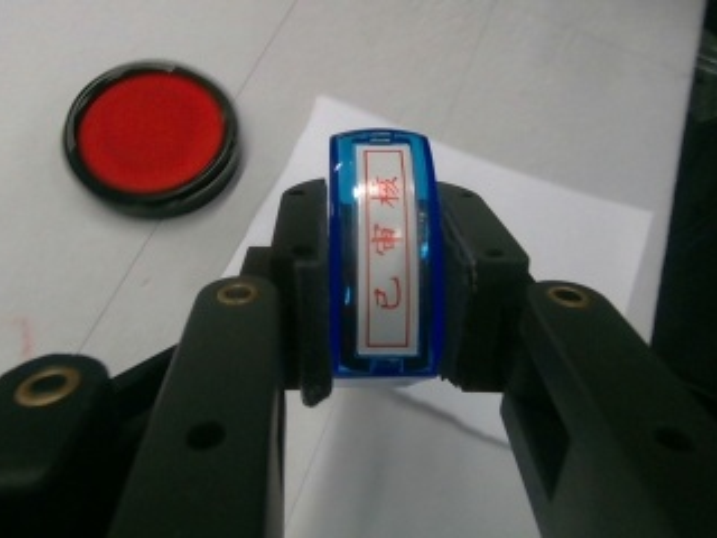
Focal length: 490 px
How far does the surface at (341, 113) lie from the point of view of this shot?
Around 0.216 metres
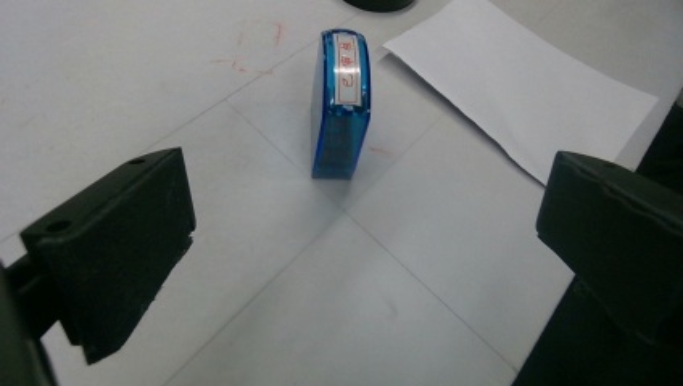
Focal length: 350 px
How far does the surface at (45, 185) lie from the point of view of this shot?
Around 0.156 metres
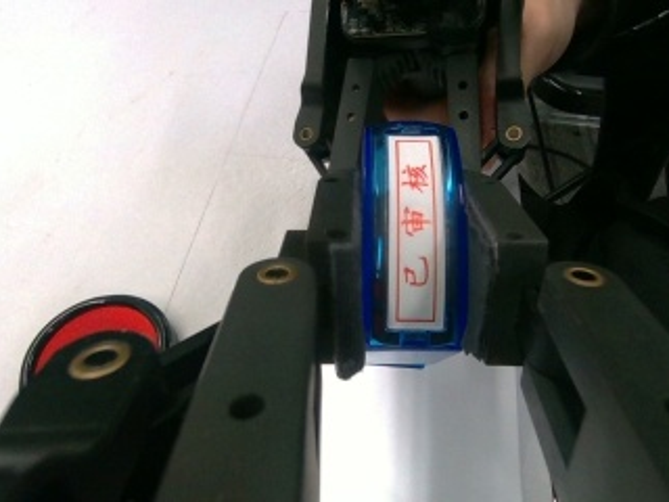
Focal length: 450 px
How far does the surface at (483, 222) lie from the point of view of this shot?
Around 0.092 metres
